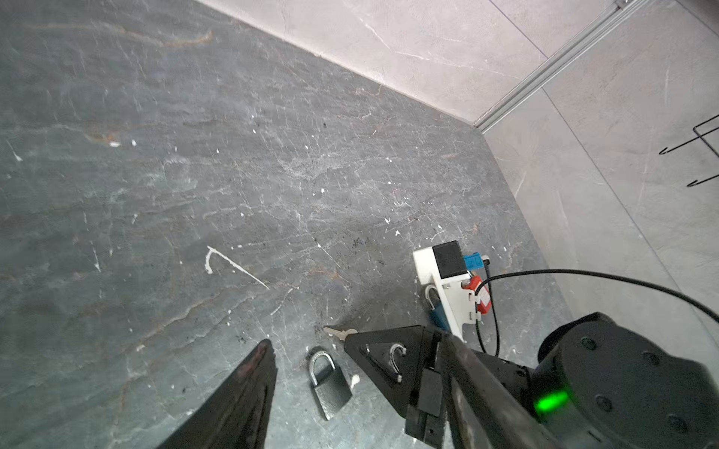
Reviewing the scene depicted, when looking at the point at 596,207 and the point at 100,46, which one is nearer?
the point at 100,46

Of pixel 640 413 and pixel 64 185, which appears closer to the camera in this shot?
pixel 640 413

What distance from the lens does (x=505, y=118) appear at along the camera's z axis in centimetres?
80.4

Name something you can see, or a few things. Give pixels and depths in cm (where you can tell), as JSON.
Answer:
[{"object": "red padlock", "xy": [480, 296]}, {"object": "blue padlock", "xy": [437, 311]}, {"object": "dark grey padlock", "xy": [330, 384], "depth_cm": 23.9}, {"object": "key", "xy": [337, 333], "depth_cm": 27.4}]

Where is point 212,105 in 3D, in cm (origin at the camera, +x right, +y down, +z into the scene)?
(-18.4, -12.6, 31.5)

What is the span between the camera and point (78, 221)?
0.661 feet

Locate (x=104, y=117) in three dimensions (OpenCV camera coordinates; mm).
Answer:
(-249, -86, 244)

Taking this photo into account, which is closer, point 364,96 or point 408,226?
point 408,226

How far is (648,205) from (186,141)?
2.866 feet

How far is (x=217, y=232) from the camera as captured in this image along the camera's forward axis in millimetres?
254

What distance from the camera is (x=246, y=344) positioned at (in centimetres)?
22.6

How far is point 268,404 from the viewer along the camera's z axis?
0.087 meters

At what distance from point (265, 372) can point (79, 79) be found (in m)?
0.341

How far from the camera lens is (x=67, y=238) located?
0.637 feet

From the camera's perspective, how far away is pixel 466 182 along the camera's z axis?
23.62 inches

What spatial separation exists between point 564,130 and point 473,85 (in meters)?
0.269

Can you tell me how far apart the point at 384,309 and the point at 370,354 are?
8.1 cm

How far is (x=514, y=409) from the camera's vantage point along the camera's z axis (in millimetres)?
58
